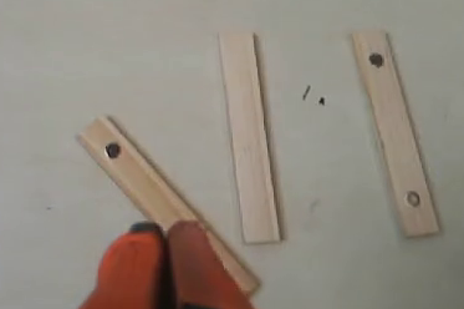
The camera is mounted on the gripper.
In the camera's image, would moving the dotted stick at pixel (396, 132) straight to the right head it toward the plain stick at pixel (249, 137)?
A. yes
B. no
B. no
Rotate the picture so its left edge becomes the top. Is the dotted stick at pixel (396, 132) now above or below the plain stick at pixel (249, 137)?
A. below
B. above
A. below
